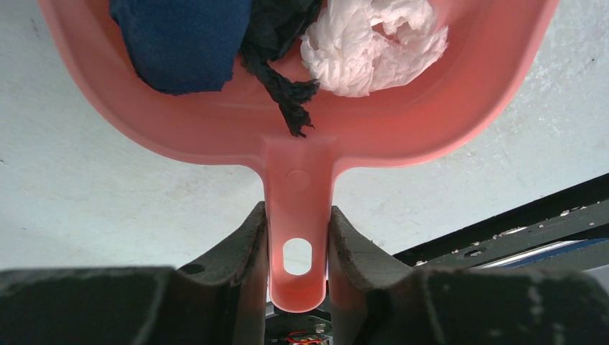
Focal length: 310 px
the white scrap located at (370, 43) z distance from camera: 11 centimetres
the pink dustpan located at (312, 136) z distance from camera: 12 centimetres
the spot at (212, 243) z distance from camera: 23 centimetres
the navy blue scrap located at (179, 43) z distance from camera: 10 centimetres
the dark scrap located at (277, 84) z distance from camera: 12 centimetres
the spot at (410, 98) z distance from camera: 13 centimetres
